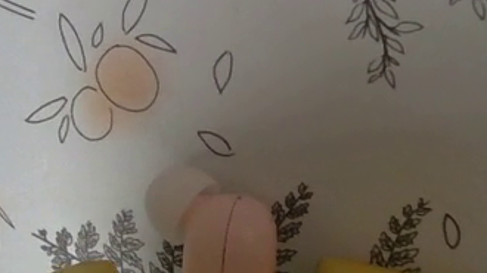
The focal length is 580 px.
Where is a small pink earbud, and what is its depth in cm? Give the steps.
Location: (225, 232)
Opposite edges: (183, 261), (275, 224)
Size in the image = sqrt((275 - 183)**2 + (261 - 224)**2) = 99 px
True size ~ 1.6 cm
Depth = focal length * true size / size in the image = 580 * 1.6 / 99 = 9.4 cm
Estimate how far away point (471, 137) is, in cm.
8.4
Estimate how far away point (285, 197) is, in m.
0.10
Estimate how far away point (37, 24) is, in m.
0.11
